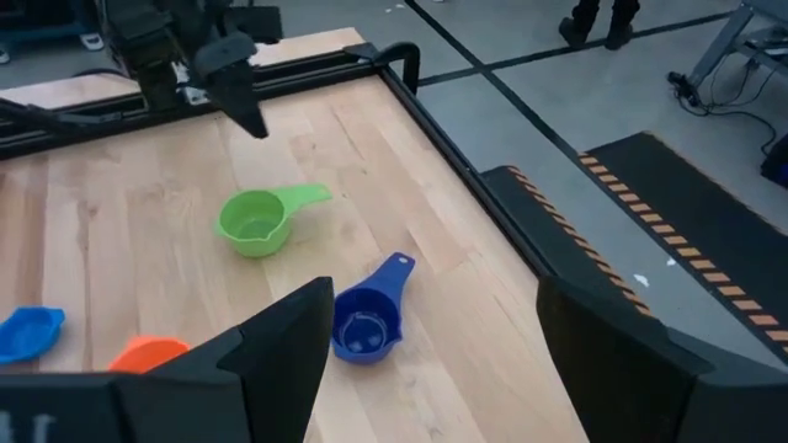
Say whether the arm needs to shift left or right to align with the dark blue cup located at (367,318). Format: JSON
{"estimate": "left"}
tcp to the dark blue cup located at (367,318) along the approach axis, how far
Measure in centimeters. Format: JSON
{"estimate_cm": 26.9}
